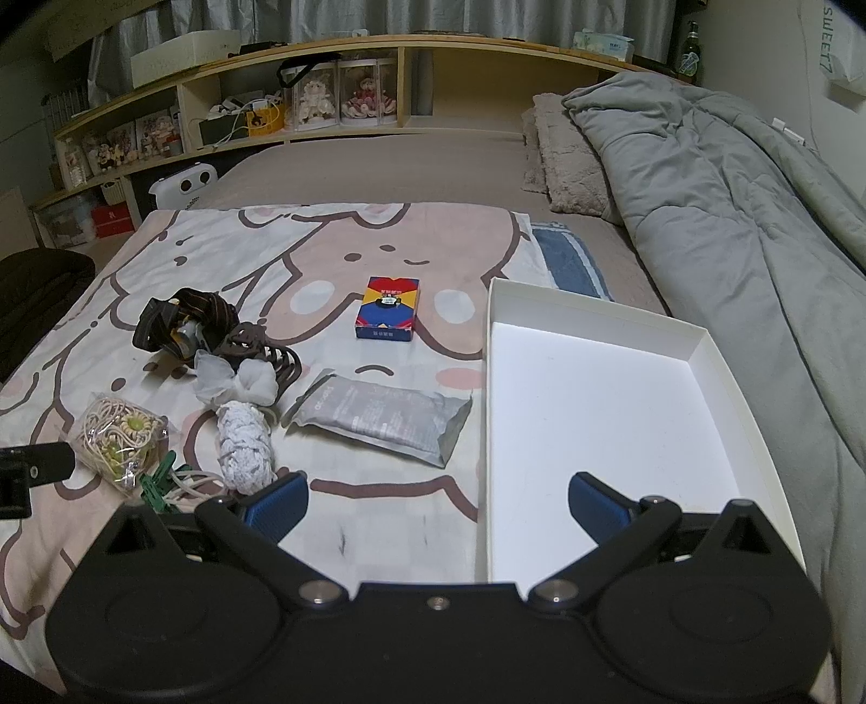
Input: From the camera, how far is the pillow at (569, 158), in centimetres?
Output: 70.5 centimetres.
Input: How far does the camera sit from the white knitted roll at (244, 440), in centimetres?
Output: 27.0 centimetres.
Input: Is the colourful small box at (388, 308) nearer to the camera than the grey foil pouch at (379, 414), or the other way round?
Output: The grey foil pouch.
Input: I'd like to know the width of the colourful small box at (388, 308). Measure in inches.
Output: 2.3 inches.
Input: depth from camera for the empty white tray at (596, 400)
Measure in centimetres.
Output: 36.0 centimetres.
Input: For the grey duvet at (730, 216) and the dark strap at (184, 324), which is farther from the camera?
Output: The grey duvet.
